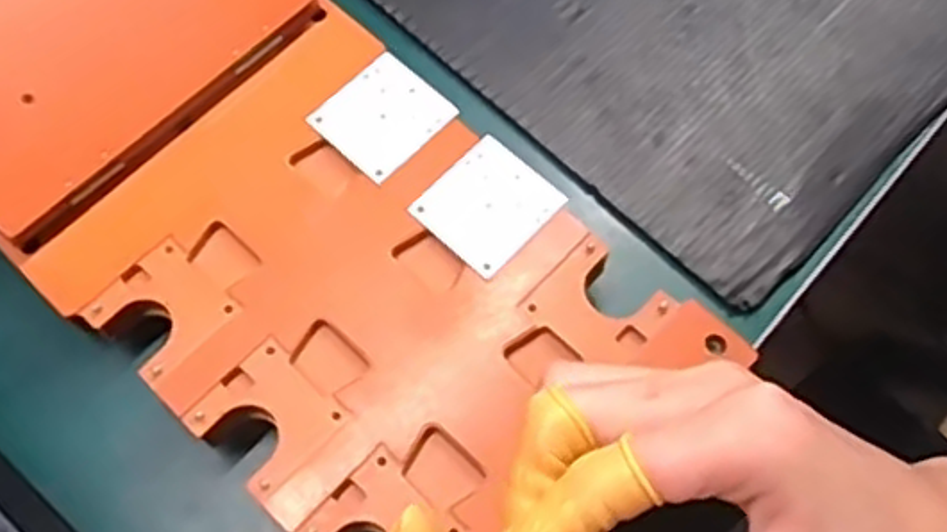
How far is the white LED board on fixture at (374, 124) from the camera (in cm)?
42.2
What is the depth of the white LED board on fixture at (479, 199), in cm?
40.6
